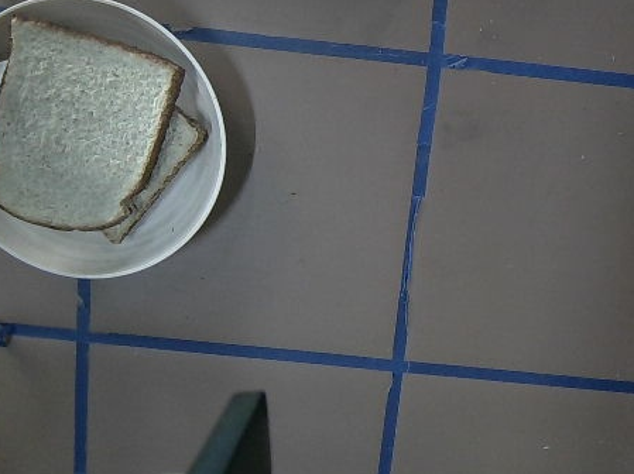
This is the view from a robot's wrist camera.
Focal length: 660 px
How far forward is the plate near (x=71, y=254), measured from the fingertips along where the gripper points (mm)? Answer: 315 millimeters
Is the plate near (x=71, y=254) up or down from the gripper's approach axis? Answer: down
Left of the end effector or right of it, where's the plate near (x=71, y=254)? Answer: left
